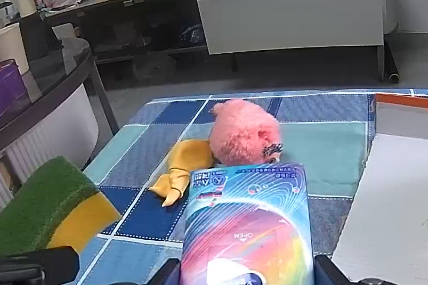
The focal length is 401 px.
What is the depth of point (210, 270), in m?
0.13
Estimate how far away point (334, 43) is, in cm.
123.6
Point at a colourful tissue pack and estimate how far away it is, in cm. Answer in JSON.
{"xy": [246, 246], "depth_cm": 13.5}
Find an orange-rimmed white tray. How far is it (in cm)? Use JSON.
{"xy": [396, 140], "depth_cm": 41.1}
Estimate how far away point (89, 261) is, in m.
0.34
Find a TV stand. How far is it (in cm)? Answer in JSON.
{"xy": [294, 12], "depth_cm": 119.5}
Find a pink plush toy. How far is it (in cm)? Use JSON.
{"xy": [244, 134], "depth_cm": 36.7}
